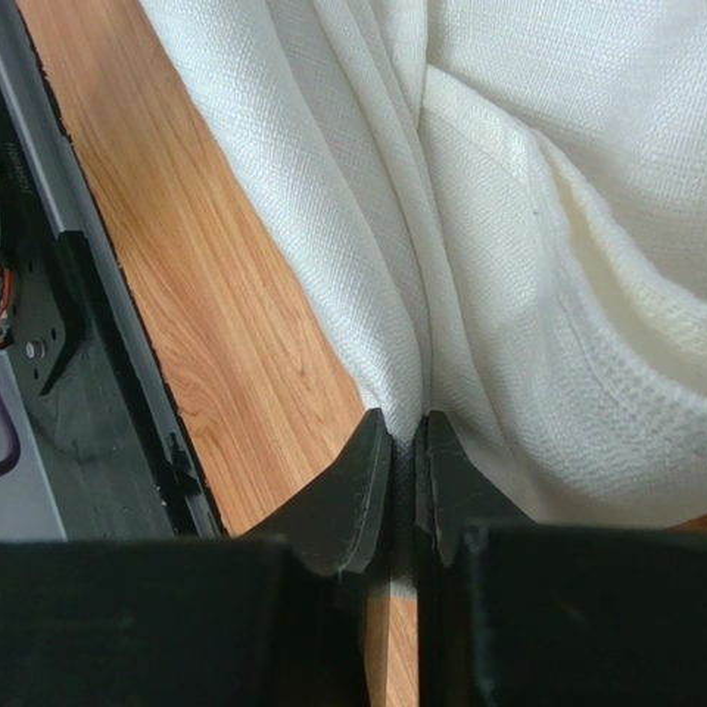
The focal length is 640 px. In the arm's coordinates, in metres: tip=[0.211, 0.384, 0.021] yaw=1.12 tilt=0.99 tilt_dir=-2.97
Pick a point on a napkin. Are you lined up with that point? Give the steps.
Napkin: at (697, 251)
Where the gripper would land if it went straight down: (437, 413)
Gap right in the image ≈ 0.061 m
Gap up in the image ≈ 0.039 m
Image right, in the arm's axes = (cos(yaw), sin(yaw)) = (cos(1.12), sin(1.12)) = (0.436, 0.900)
Image up, in the arm's axes = (-sin(yaw), cos(yaw)) = (-0.900, 0.436)
Move = gap right · image right + gap up · image up = 0.061 · (0.436, 0.900) + 0.039 · (-0.900, 0.436) = (-0.009, 0.072) m
New position = tip + move = (0.211, 0.384) + (-0.009, 0.072) = (0.202, 0.456) m
Distance to move = √((-0.009)² + 0.072²) = 0.073 m
Lined up (within 0.02 m)? 0.073 ≥ 0.02, so no
